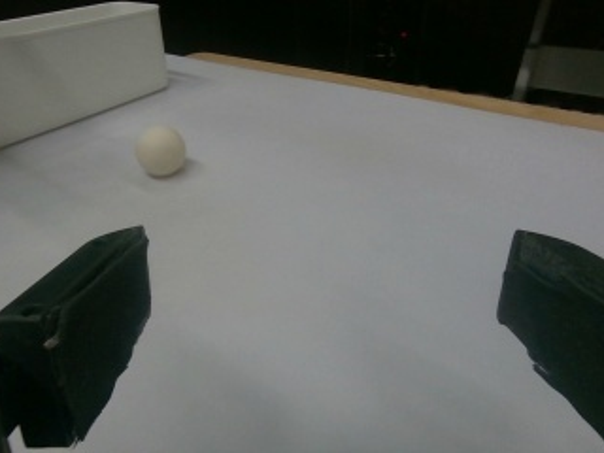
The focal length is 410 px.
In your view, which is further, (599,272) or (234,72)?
(234,72)

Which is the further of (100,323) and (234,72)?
(234,72)

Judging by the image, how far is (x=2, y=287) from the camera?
0.232 meters

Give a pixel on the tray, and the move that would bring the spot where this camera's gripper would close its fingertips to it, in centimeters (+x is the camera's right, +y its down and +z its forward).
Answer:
[25,76], offset (-26.5, -14.8, 25.9)

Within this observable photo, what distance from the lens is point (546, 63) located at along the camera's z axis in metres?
1.472

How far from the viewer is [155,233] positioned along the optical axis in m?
0.272

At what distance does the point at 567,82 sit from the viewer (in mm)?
1473

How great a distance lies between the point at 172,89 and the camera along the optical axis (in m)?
0.513

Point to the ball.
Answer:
(163, 150)

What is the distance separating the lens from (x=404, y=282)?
9.03 inches

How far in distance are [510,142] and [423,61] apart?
146.5 centimetres

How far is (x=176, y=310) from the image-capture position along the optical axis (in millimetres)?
217

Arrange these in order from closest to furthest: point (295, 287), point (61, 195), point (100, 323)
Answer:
point (100, 323) → point (295, 287) → point (61, 195)

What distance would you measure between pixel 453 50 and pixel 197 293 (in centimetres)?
166.5

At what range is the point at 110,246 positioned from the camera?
0.078m

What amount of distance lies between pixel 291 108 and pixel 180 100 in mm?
139

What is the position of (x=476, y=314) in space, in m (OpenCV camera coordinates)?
(0.088, 0.044, 0.210)

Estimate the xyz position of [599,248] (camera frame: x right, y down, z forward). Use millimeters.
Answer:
(175, 13, 248)

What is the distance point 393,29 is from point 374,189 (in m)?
1.580
